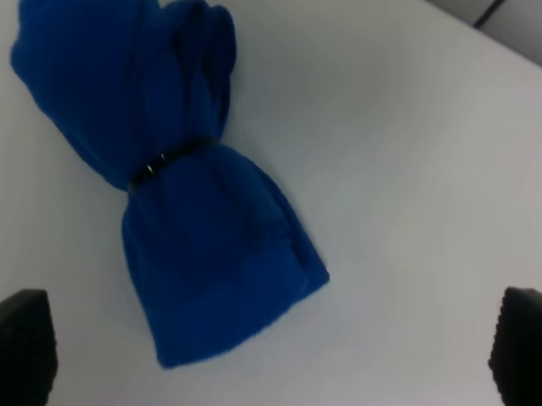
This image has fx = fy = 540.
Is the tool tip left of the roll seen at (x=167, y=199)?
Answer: no
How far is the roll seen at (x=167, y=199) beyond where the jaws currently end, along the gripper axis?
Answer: around 85 mm
